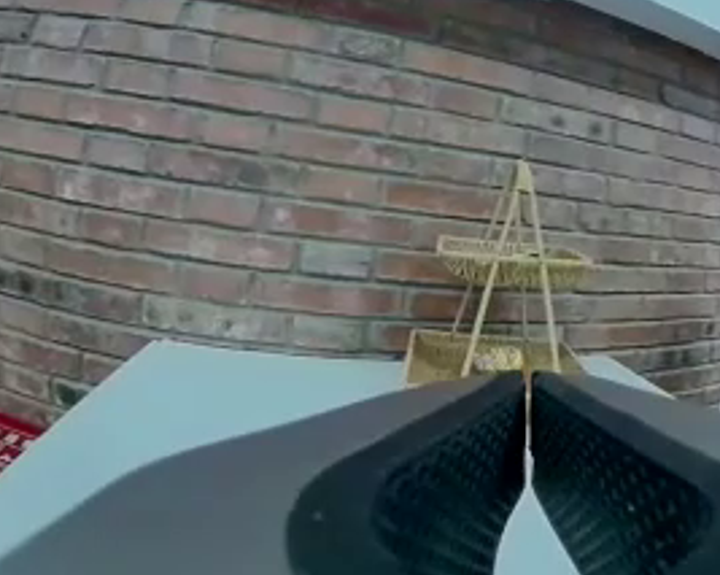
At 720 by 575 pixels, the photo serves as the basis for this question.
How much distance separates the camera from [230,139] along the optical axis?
630 mm

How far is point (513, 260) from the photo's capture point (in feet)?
1.508

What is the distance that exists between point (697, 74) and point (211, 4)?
97.6 centimetres

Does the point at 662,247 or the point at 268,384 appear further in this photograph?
the point at 662,247

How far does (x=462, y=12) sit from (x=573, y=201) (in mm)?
399

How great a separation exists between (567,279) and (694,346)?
57.3cm

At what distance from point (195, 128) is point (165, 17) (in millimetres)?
190

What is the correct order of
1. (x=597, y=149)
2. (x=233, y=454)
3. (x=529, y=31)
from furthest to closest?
(x=597, y=149)
(x=529, y=31)
(x=233, y=454)

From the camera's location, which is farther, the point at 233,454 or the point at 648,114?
the point at 648,114

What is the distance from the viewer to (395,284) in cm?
68.3

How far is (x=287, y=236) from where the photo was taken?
2.177 feet

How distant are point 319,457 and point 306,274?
59.9 centimetres

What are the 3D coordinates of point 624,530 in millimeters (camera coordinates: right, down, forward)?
(49, 55, 72)

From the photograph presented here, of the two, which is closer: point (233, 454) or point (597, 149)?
point (233, 454)

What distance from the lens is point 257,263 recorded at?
2.206 ft

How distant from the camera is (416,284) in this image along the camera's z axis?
2.242 feet

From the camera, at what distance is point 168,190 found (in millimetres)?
647

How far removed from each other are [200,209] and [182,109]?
15.5cm

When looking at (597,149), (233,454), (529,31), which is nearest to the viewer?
(233,454)

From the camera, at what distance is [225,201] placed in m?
0.651

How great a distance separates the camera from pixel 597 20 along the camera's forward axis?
0.569m

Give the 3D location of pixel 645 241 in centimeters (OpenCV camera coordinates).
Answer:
(55.4, -6.6, 67.6)

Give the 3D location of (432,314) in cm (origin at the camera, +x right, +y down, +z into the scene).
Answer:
(11.8, 4.7, 69.5)
